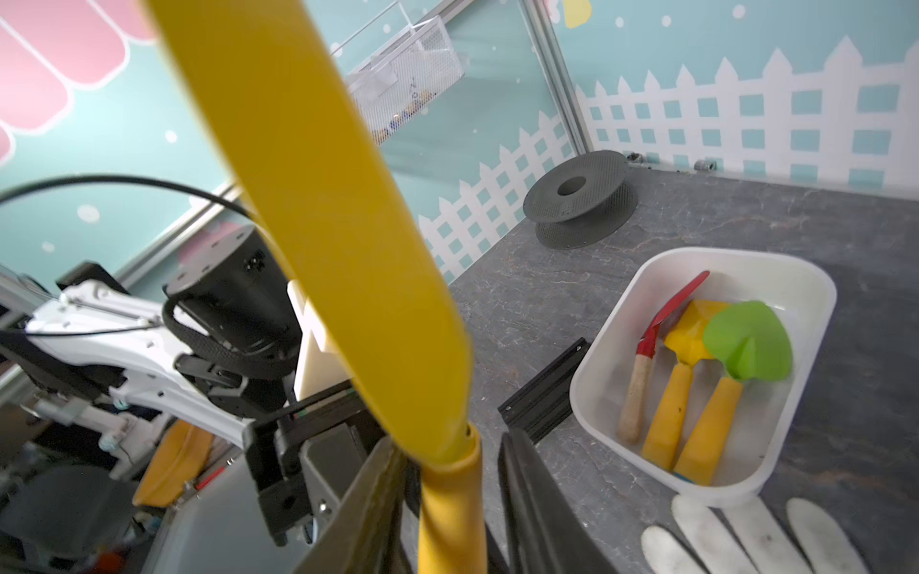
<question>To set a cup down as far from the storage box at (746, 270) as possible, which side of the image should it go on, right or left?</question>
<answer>left</answer>
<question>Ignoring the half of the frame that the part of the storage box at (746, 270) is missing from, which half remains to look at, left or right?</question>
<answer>right</answer>
